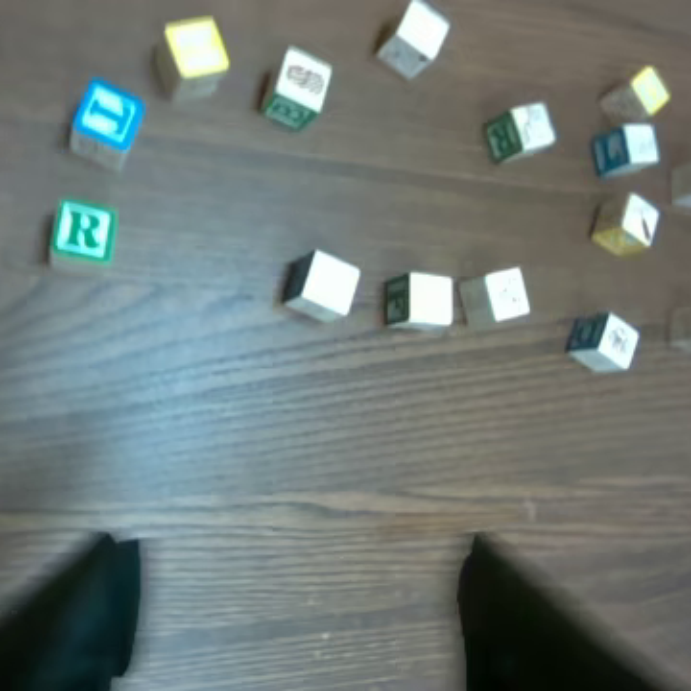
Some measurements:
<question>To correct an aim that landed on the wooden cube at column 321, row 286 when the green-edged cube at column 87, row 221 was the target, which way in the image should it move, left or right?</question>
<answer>left</answer>
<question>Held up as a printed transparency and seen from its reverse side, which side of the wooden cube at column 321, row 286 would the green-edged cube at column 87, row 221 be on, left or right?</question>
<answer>right</answer>
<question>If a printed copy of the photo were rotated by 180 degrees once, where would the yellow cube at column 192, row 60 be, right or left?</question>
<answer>right</answer>
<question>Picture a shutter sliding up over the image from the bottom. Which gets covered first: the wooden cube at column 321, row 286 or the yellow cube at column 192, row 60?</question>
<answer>the wooden cube</answer>
